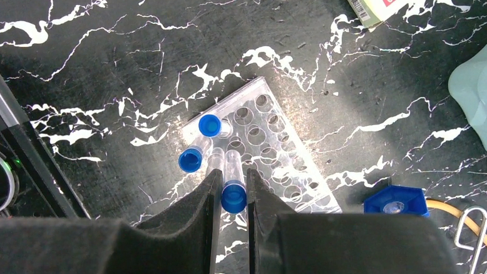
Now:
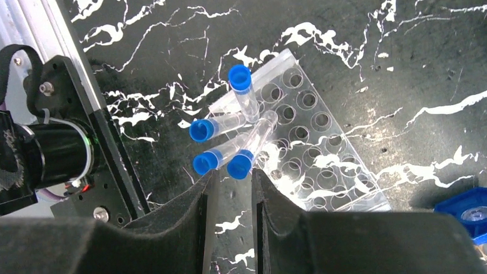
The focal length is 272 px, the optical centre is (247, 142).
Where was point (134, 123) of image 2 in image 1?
[72, 142]
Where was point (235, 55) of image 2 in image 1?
[194, 73]
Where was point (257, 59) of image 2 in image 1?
[218, 77]
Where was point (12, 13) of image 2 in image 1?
out of view
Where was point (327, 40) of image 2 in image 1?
[284, 65]
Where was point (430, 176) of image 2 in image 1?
[361, 179]
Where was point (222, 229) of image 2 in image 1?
hidden
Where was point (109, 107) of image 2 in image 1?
[33, 123]
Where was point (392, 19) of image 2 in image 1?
[339, 51]
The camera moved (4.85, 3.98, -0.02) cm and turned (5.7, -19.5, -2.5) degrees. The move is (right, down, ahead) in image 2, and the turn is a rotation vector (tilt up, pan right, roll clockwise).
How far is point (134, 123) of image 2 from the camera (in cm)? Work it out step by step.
In image 1: (72, 142)
Lens distortion: small
Without the rotation = (72, 142) rotated by (-5.7, 19.5, 2.5) degrees = (182, 163)
Parallax in x = 182 - 134 = 48 px
Pixels from centre = 182 - 247 = -65 px
Depth = (focal length * move right - pixels from centre * move ahead) / parallax = (272 * 4.85 - (-65) * (-0.02)) / 48 = (1319.2 - 1.3) / 48 = 1317.9 / 48 = 27.5 cm
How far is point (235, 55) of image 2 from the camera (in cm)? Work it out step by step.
In image 1: (194, 73)
Lens distortion: small
Without the rotation = (194, 73) rotated by (-5.7, 19.5, 2.5) degrees = (290, 102)
Parallax in x = 290 - 235 = 55 px
Pixels from centre = 290 - 247 = 43 px
Depth = (focal length * move right - pixels from centre * move ahead) / parallax = (272 * 4.85 - 43 * (-0.02)) / 55 = (1319.2 - (-0.86)) / 55 = 1320.06 / 55 = 24.0 cm
